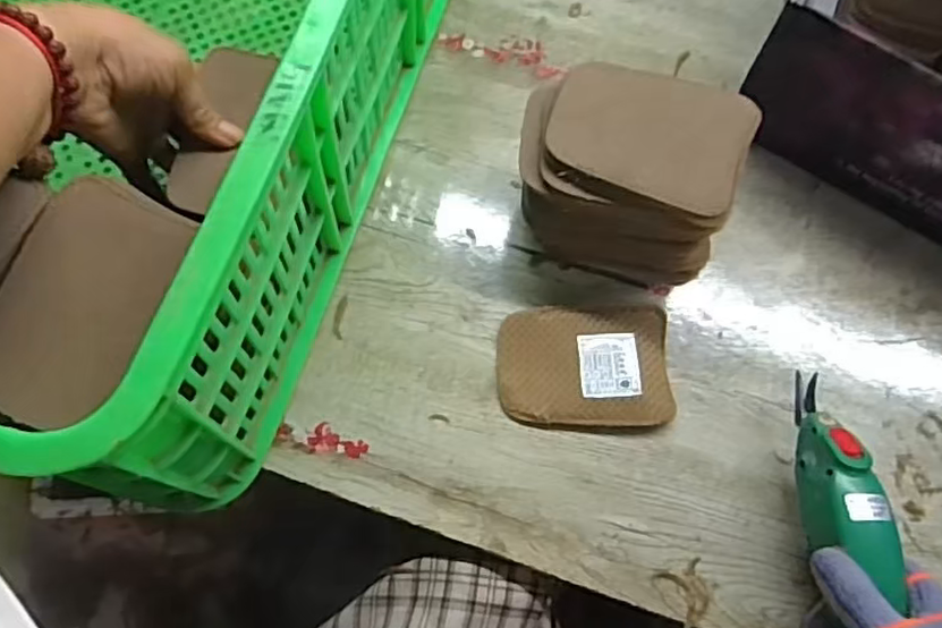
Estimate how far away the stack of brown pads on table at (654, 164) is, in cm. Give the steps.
Edges: (520, 139), (735, 199)
True size ~ 15.2 cm
Apparent size = sqrt((735 - 520)**2 + (199 - 139)**2) = 223 px
Focal length ~ 700 px
Distance from the camera = focal length * true size / apparent size = 700 * 15.2 / 223 = 47.7 cm
